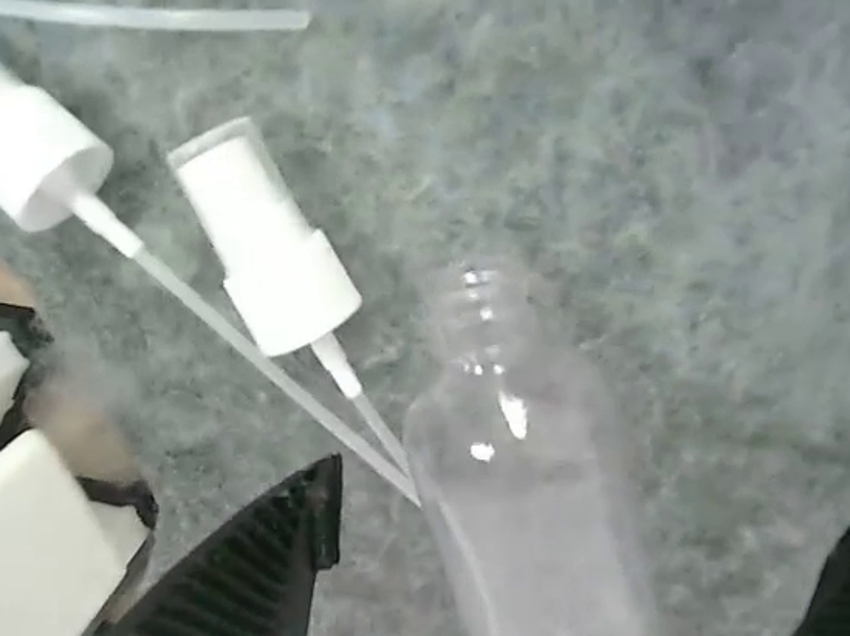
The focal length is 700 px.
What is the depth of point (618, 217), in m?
0.140
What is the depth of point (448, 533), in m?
0.179
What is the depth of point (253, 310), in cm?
15.0
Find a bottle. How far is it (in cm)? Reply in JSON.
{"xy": [514, 444], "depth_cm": 16.5}
